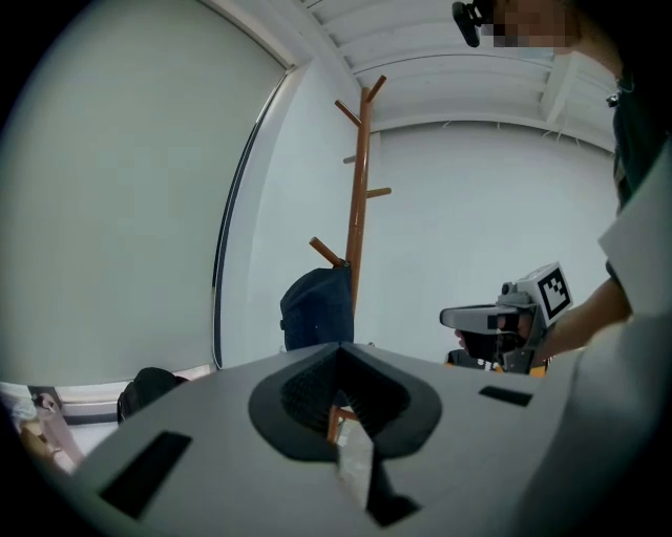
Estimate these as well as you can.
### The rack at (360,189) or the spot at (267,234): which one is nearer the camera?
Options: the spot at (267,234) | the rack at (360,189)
the rack at (360,189)

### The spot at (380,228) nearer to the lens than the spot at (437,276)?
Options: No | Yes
No

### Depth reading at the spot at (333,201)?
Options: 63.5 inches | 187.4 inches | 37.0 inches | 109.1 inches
37.0 inches

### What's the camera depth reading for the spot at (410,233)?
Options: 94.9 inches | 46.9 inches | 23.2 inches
46.9 inches

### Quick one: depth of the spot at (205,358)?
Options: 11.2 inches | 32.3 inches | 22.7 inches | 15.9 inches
22.7 inches

